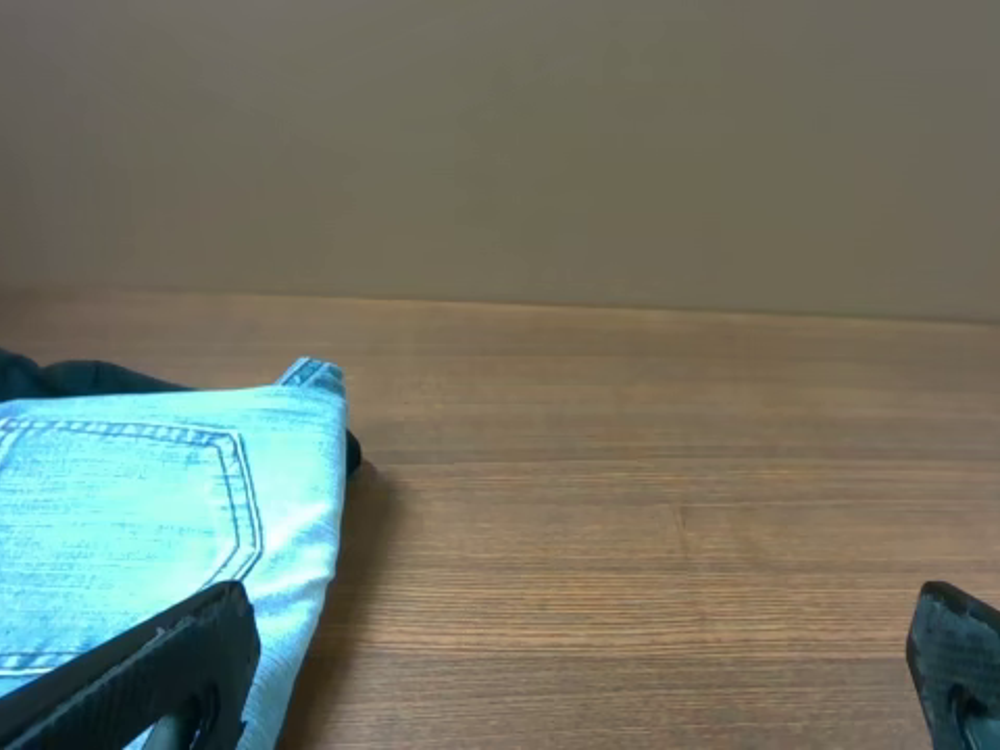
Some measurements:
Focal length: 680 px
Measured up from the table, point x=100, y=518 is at 5.4 cm.
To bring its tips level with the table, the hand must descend 17.6 cm.
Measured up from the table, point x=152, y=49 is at 19.5 cm.
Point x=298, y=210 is 7.8 cm above the table.
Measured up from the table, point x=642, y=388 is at 0.0 cm.
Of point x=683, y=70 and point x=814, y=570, point x=814, y=570 is lower.
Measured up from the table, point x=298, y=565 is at 4.2 cm.
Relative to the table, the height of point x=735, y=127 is 16.5 cm.
